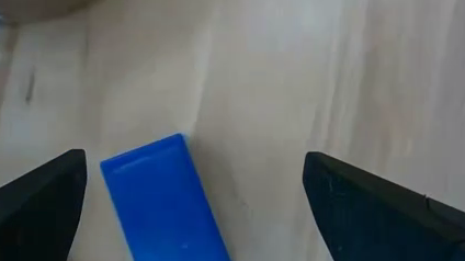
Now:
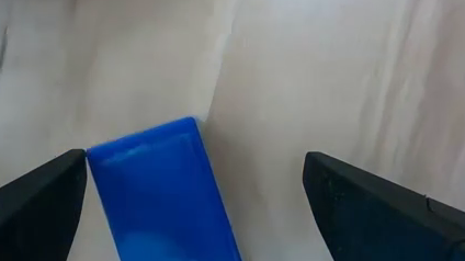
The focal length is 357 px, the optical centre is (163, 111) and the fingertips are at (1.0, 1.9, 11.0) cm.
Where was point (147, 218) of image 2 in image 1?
[149, 215]
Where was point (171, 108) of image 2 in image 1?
[164, 128]
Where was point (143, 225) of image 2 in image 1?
[146, 222]
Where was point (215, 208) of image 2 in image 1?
[202, 208]
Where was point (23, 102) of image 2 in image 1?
[48, 128]
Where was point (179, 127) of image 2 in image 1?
[170, 142]
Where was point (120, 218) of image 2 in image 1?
[128, 217]
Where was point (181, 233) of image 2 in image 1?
[176, 227]
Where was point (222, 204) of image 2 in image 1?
[207, 204]
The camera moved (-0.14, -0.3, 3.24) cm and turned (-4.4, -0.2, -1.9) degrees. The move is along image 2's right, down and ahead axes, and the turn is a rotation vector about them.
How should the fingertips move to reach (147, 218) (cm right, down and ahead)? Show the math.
Match in image 1: (149, 215)
Lens distortion: small
Without the rotation = (149, 215) rotated by (4.4, 0.2, 1.9) degrees = (148, 185)
Parallax in y = 185 − 218 = -33 px
Pixels from centre = 185 − 111 = 74 px
Depth = (focal length × move down − pixels from centre × move ahead) / parallax = (357 × (-0.3) − 74 × 3.24) / (-33) = (-107.1 − 239.76) / (-33) = -346.86 / (-33) = 10.5 cm
Right of the camera = (x − centre x) × depth / focal length = (147 − 163) × 10.5 / 357 = -0.5 cm
Down from the camera = (y − centre y) × depth / focal length = (218 − 111) × 10.5 / 357 = 3.1 cm
From the fingertips = (right, down, depth) − fingertips = (-0.5, 3.1, 10.5) − (1.0, 1.9, 11.0) = (-1.5, 1.2, -0.5) cm
Would the fingertips close on that exact spot? maybe
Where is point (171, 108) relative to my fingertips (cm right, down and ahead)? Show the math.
Match in image 1: (164, 128)
Lens distortion: small
Without the rotation = (164, 128) rotated by (4.4, 0.2, 1.9) degrees = (165, 101)
Parallax in y = 101 − 108 = -7 px, too small to triangulate
Depth by eye ≈ 11.6 cm
Right of the camera = (x − centre x) × depth / focal length = (171 − 163) × 11.6 / 357 = 0.3 cm
Down from the camera = (y − centre y) × depth / focal length = (108 − 111) × 11.6 / 357 = -0.1 cm
From the fingertips = (right, down, depth) − fingertips = (0.3, -0.1, 11.6) − (1.0, 1.9, 11.0) = (-0.7, -2.0, 0.6) cm
Would the fingertips close on that exact spot? maybe
